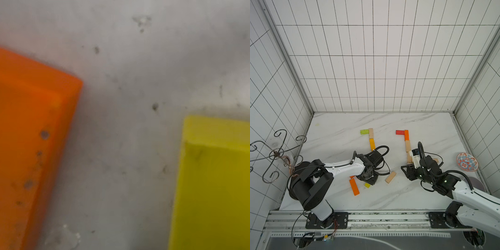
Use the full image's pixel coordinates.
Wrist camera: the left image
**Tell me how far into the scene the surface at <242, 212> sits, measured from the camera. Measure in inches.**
2.7 inches

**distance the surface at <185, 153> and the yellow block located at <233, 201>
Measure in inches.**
0.6 inches

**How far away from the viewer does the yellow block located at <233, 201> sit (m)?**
0.068 metres

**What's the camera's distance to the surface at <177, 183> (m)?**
0.070 metres

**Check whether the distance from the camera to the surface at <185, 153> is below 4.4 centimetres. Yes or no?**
No

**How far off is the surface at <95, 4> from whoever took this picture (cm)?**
7.1 centimetres

